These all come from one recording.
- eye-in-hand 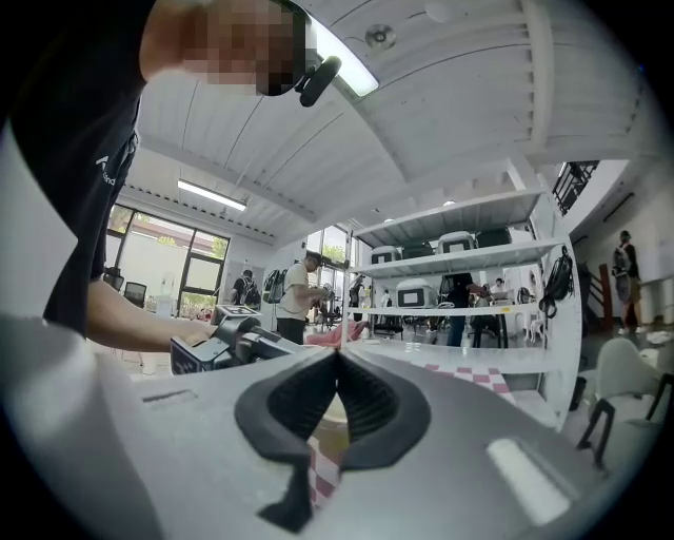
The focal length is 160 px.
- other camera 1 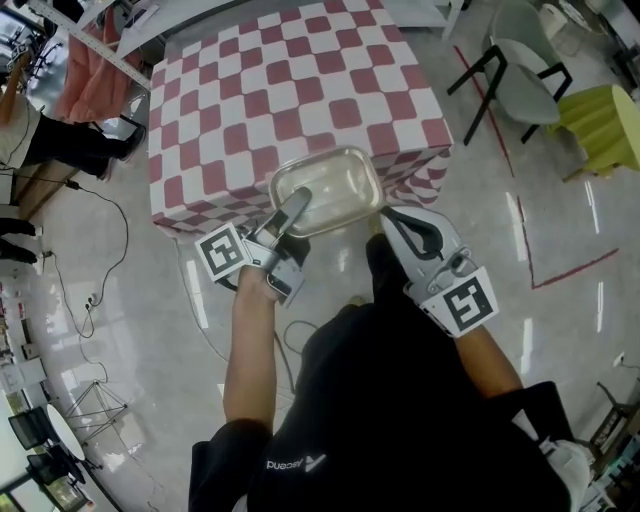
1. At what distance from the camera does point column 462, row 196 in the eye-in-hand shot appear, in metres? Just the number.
3.63
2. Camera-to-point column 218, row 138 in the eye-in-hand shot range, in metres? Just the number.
1.55
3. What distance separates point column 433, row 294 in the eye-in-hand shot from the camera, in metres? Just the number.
1.31
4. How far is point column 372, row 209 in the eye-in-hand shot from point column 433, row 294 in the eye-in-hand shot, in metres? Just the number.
2.00
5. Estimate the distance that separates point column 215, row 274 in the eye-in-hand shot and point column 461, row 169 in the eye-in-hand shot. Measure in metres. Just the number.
5.90
